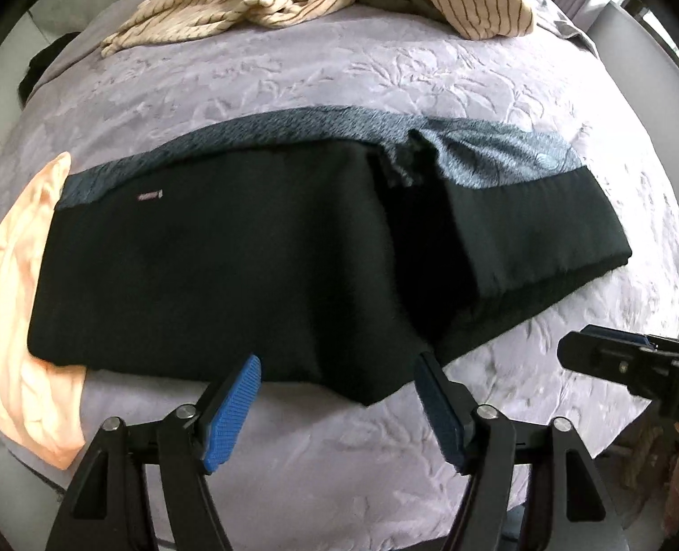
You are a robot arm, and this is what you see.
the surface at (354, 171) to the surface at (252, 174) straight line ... 7 cm
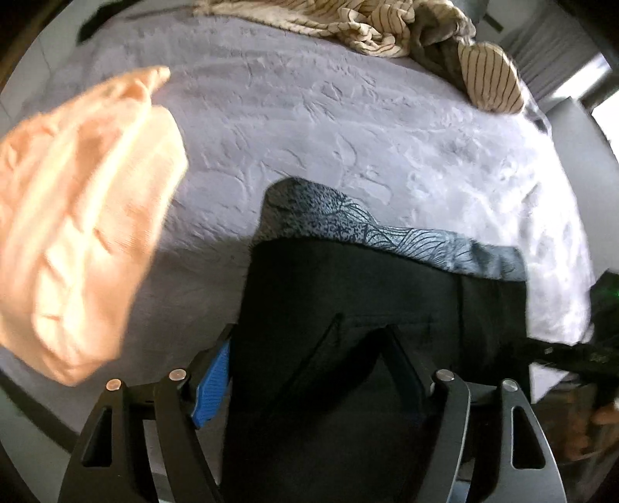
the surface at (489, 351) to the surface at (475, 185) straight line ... 24 cm
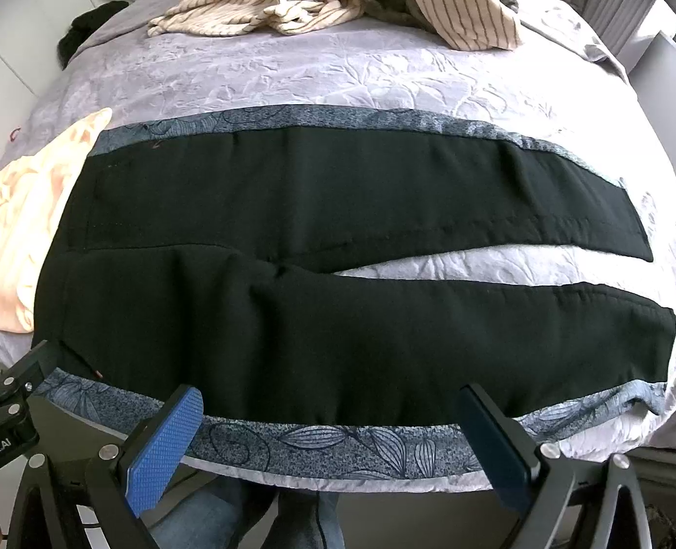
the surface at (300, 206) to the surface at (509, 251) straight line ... 20 cm
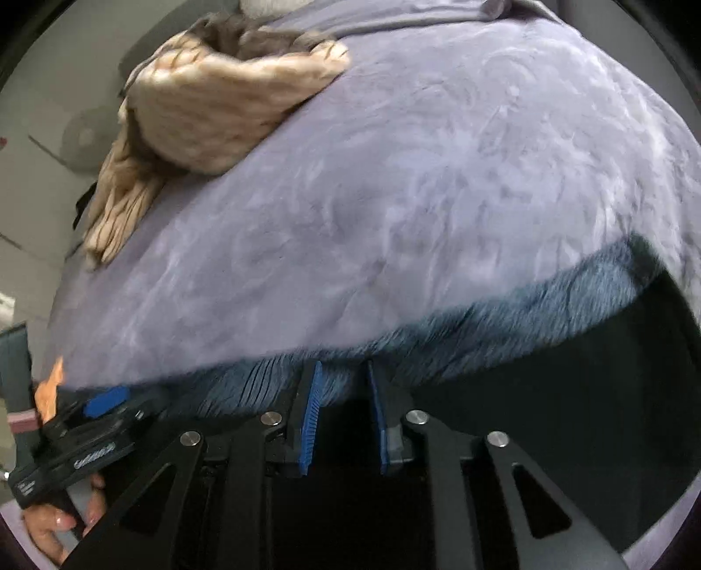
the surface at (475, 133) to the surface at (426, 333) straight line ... 13 cm
